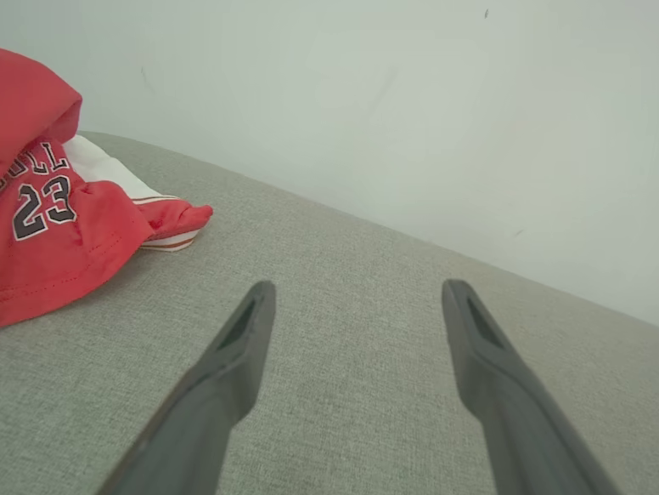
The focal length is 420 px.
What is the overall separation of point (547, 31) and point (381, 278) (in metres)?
0.403

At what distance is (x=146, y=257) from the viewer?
0.298 meters

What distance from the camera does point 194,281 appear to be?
0.952ft

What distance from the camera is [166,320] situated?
0.255m

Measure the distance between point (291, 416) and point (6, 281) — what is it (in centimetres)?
16.7

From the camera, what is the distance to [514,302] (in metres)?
0.401

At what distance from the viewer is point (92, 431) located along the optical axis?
7.48 inches

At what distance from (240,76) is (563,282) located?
0.583 meters

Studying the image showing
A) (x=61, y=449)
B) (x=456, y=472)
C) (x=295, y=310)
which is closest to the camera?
(x=61, y=449)

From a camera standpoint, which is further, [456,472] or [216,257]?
[216,257]

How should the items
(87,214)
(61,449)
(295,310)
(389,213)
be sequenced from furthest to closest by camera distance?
(389,213) → (295,310) → (87,214) → (61,449)

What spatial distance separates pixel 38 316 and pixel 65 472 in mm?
96

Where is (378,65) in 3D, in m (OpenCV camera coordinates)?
(0.064, -0.239, 0.558)

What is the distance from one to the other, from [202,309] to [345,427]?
11.8 cm

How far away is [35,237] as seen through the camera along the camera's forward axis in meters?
0.239

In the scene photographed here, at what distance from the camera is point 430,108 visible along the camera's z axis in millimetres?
571

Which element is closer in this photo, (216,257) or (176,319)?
(176,319)

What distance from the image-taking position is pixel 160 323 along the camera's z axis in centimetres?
25.1

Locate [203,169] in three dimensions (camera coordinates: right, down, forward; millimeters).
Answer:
(-138, -84, 467)

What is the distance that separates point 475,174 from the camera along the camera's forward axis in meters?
0.599

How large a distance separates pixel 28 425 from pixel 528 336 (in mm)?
358

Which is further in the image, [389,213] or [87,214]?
[389,213]

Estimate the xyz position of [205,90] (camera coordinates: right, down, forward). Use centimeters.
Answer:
(-17.2, -21.8, 60.0)
